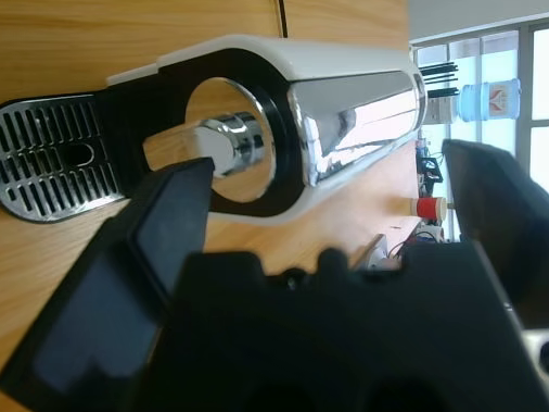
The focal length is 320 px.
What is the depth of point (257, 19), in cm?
41.4
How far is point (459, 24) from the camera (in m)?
1.94
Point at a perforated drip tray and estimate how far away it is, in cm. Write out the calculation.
Pixel: (48, 167)
Edge pixels: (28, 100), (64, 219)
Apparent span = √((64 − 28)² + (219 − 100)²) = 124 px
Real span ≈ 8.2 cm
Depth = focal length × real span ÷ apparent span = 320 × 8.2 ÷ 124 = 21.2 cm
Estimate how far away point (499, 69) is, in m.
2.07
